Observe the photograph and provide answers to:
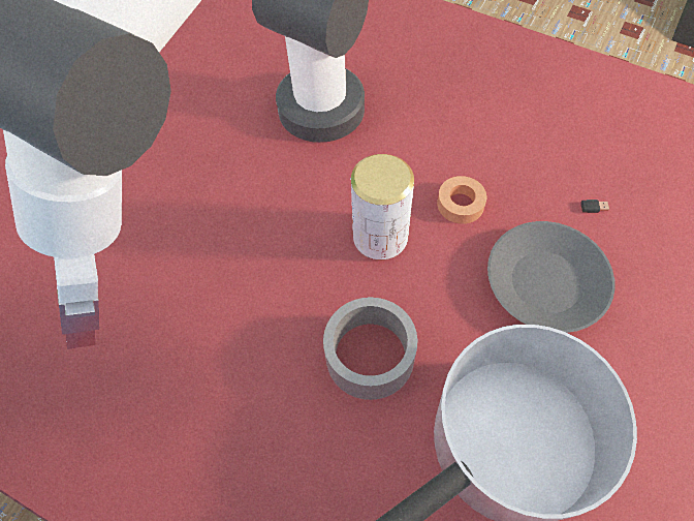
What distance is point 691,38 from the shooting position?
1.706 meters

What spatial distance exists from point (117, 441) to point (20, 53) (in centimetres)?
40.8

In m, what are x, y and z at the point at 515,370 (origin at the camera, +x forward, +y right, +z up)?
(0.626, 0.181, -0.118)

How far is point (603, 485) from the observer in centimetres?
51.7

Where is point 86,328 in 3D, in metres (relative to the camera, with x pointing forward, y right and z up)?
(0.509, -0.219, -0.057)

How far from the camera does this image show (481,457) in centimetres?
58.4

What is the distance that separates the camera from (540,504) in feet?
1.839

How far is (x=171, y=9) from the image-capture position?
0.400 metres

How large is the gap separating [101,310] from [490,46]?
64.9 cm

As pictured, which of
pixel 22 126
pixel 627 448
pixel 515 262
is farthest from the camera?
pixel 515 262

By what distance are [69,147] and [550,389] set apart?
502 mm

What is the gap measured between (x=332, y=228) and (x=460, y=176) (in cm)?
17.4

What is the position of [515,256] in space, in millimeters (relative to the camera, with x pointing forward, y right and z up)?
(691, 200, 4)

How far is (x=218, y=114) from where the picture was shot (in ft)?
2.702

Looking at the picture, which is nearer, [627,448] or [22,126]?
[22,126]

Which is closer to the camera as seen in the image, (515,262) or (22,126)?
(22,126)

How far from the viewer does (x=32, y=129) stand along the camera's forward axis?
1.139 ft

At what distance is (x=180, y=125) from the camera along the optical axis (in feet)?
2.675

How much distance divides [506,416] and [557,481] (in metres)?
0.076

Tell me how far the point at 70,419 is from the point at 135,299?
0.468 feet

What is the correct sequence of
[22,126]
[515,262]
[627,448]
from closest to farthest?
[22,126] < [627,448] < [515,262]

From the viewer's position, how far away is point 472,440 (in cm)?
59.2
